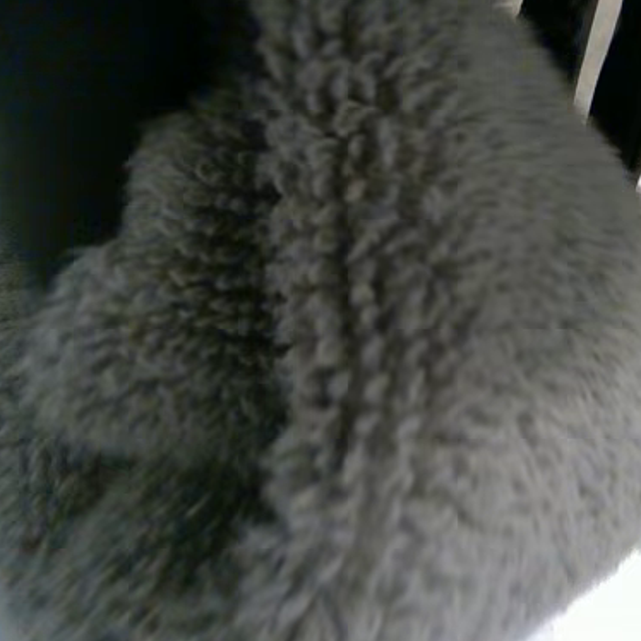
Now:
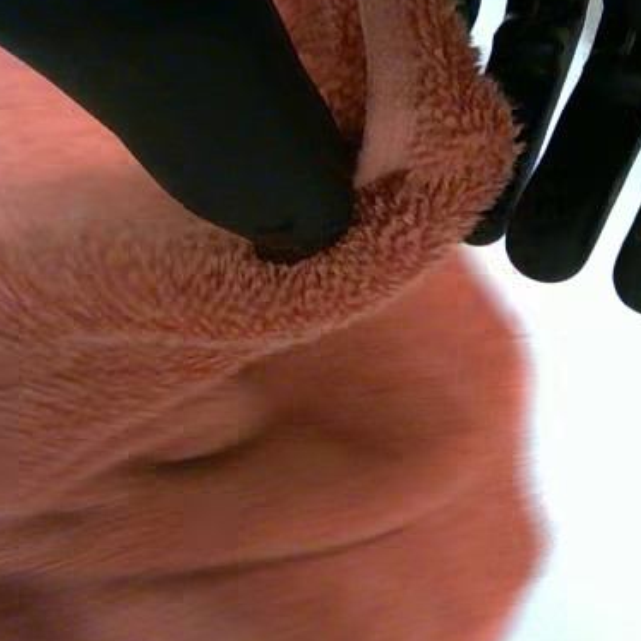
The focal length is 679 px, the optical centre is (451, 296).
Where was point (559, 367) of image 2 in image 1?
out of view
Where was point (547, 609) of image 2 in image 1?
out of view
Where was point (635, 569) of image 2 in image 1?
out of view
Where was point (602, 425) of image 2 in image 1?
out of view
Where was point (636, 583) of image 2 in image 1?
out of view
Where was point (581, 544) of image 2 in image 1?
out of view
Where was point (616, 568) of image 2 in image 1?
out of view
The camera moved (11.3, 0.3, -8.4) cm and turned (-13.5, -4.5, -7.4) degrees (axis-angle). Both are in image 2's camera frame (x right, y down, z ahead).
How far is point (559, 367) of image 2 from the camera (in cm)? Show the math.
Match in image 1: out of view, so can't triangulate
Depth ≈ 36.3 cm
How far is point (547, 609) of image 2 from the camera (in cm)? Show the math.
Match in image 1: out of view, so can't triangulate
Depth ≈ 27.6 cm
